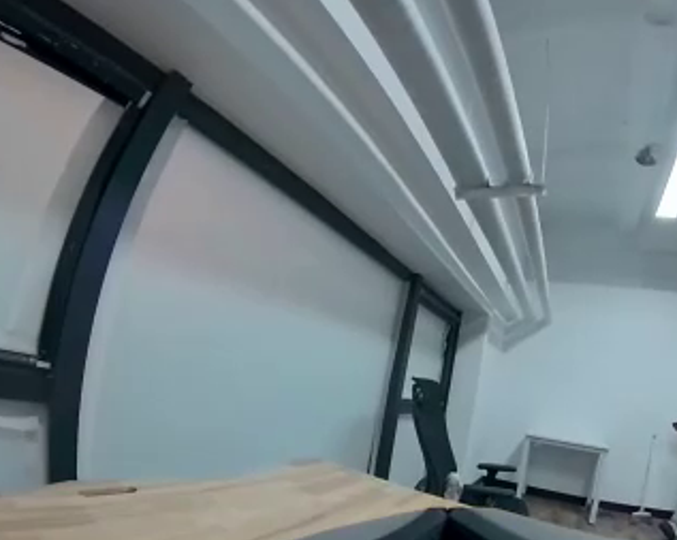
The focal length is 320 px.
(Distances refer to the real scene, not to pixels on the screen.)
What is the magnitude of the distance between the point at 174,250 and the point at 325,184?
650 mm

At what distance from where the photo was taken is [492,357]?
2842 millimetres

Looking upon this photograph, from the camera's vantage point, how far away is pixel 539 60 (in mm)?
1911

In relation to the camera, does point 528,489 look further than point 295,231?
Yes

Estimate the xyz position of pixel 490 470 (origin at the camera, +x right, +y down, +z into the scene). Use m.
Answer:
(0.875, 1.221, 1.556)

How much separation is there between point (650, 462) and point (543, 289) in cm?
221.2

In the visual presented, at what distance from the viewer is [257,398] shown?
4.299 feet

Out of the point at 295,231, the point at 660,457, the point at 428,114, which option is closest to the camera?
the point at 428,114

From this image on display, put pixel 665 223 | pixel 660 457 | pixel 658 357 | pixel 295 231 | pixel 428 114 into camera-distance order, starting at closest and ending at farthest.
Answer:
pixel 428 114
pixel 295 231
pixel 660 457
pixel 658 357
pixel 665 223

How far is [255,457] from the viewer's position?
4.139 ft

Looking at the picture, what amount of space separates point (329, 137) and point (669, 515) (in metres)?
4.15

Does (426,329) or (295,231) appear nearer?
(295,231)

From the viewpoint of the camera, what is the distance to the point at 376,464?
1848mm

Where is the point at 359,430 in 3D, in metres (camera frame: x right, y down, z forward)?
(0.088, 0.952, 1.804)

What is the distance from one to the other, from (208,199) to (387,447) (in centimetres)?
170.3

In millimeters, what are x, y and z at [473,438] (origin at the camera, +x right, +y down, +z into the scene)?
(1147, 1499, 2429)

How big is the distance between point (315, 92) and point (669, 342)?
382.6 cm

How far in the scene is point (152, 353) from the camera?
1020 mm

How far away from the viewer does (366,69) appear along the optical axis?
43.19 inches

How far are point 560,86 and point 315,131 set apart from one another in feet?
6.89

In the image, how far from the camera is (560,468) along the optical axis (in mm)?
2380

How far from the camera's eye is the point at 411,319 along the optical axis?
6.905 feet
